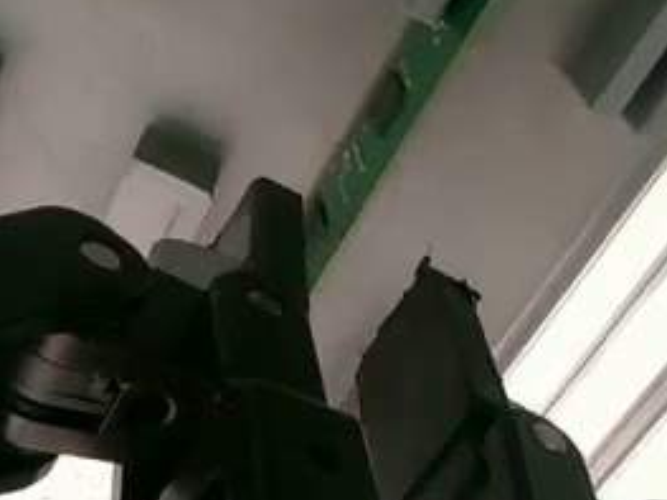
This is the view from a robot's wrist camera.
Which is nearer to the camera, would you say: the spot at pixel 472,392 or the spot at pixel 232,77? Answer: The spot at pixel 472,392.
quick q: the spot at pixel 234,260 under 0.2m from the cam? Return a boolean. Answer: True
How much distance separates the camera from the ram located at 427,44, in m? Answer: Approximately 0.181m.
